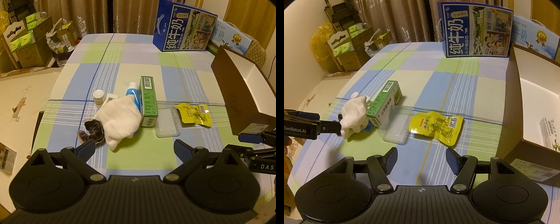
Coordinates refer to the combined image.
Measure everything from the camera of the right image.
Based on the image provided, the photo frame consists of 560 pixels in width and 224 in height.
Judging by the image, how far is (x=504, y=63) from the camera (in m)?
0.40

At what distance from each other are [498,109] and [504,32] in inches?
13.17

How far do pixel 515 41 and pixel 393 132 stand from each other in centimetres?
57.9

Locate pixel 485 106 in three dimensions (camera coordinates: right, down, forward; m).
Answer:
(0.160, -0.033, 0.294)

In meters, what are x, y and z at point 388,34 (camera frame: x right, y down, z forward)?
(-0.298, -0.780, 0.982)

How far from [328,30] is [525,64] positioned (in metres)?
1.77

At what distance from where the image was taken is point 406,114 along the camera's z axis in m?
0.32

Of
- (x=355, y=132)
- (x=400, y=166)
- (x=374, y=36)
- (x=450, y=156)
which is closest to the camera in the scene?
(x=450, y=156)

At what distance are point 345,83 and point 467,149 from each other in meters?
1.22

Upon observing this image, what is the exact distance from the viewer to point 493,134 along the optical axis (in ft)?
0.80

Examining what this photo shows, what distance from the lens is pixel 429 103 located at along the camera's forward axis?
32.7 centimetres

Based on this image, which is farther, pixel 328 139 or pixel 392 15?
pixel 392 15

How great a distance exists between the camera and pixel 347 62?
1080 mm

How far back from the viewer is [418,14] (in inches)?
44.20

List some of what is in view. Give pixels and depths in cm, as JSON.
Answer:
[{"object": "pouch", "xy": [435, 127], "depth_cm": 26.5}]

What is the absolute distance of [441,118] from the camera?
0.29 meters

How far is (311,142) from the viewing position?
12.27 inches

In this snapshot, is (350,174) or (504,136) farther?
(504,136)
